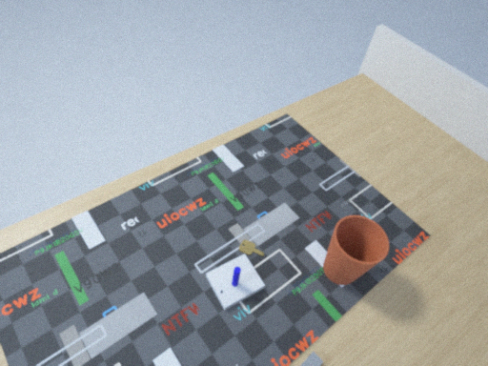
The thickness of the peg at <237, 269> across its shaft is 10mm.
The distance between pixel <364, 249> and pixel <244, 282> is 193mm.
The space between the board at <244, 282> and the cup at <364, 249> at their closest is 101mm.
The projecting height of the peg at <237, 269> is 50mm.
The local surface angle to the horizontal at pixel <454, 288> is 0 degrees.
